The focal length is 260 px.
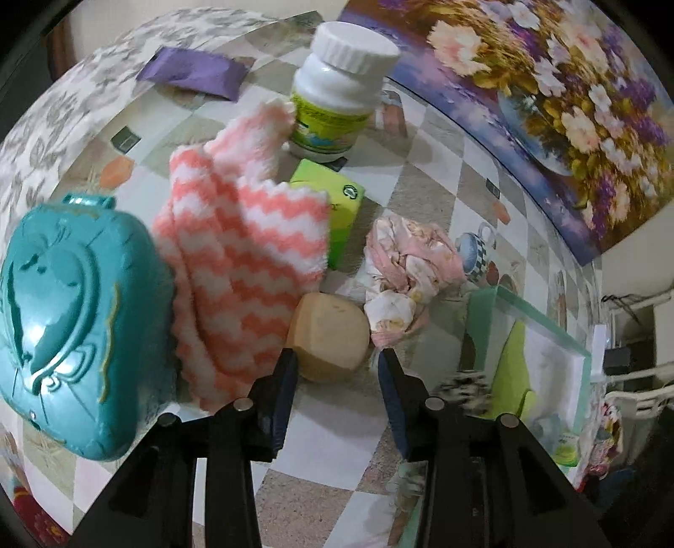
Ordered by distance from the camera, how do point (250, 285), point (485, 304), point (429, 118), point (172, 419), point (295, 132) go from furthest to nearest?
point (429, 118), point (485, 304), point (295, 132), point (250, 285), point (172, 419)

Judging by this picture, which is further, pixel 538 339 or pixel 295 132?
pixel 538 339

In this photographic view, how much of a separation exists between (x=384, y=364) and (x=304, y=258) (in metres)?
0.06

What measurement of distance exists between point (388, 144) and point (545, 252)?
0.864ft

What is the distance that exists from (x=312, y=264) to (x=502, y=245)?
0.22 m

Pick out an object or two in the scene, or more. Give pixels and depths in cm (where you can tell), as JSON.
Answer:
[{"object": "crumpled pink cloth", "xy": [405, 261], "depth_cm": 16.0}, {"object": "pink-and-white zigzag cloth", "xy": [249, 253], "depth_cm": 13.2}, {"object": "white bottle", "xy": [337, 93], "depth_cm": 11.8}, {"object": "purple packet", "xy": [194, 76]}, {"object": "flower painting", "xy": [548, 84]}, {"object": "small green carton", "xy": [343, 202], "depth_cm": 15.4}]

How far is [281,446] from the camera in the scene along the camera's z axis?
0.235 ft

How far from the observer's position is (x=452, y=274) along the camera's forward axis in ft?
0.57

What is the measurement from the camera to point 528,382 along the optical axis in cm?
20.4

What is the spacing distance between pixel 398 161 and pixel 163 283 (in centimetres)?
21.4

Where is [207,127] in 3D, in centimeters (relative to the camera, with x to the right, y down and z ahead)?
(-10.3, -13.1, 16.0)

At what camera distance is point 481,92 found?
22.1 cm

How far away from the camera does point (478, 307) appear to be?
0.18 m

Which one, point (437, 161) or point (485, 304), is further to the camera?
point (437, 161)

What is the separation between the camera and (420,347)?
17.6 centimetres

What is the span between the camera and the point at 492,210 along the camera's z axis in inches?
9.56

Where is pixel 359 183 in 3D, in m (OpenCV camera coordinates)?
(0.019, -0.084, 0.192)

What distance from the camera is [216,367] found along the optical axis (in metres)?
0.10
